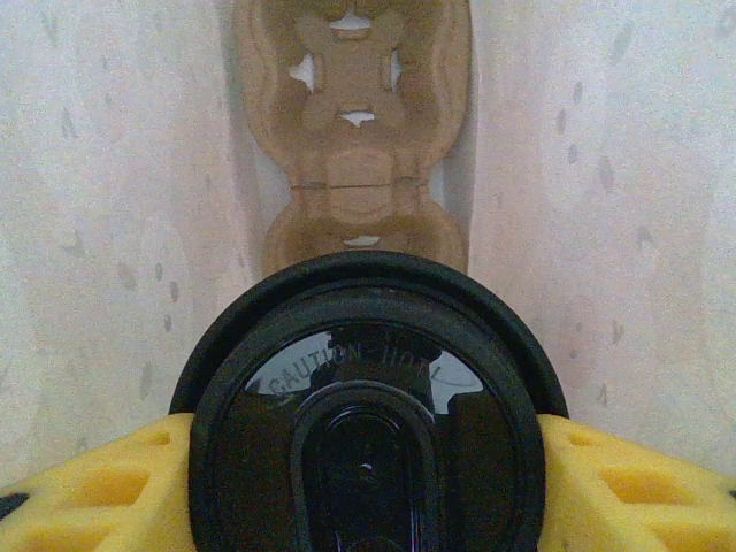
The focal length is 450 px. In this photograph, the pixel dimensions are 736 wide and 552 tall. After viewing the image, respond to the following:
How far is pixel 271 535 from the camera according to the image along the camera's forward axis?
0.081 m

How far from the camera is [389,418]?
87 millimetres

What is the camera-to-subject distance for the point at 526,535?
0.271 feet

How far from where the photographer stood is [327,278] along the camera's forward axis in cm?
10.1

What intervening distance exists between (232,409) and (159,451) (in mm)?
14

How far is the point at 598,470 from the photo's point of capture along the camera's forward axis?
69mm

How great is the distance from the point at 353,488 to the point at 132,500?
41 millimetres

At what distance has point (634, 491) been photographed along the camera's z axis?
0.063 meters

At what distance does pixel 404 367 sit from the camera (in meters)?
0.086

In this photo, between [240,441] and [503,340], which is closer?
[240,441]

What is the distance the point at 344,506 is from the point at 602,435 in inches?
1.97

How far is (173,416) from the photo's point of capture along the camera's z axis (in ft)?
0.291

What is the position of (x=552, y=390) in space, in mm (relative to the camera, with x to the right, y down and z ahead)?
(41, 27, 101)

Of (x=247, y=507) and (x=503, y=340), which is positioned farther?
(x=503, y=340)

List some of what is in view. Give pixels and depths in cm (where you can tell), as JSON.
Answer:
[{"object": "takeout coffee", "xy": [365, 380], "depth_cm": 8.6}, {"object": "cardboard cup carrier", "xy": [352, 173]}]

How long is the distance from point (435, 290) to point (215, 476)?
58mm

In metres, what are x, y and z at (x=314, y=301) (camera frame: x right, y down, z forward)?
(-0.011, 0.006, 0.085)
